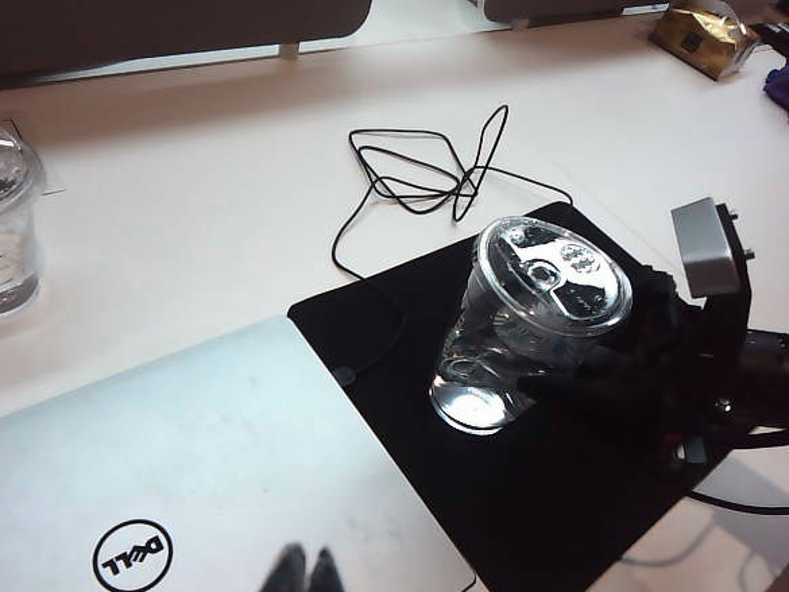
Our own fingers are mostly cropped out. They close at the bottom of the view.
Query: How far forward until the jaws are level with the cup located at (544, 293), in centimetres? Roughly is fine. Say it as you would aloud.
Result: twenty-four centimetres
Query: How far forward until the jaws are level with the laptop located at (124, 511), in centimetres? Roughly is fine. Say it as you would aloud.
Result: nineteen centimetres
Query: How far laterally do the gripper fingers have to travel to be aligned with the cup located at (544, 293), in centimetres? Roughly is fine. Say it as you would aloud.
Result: right: ten centimetres
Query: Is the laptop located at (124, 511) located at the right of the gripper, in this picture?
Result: nope
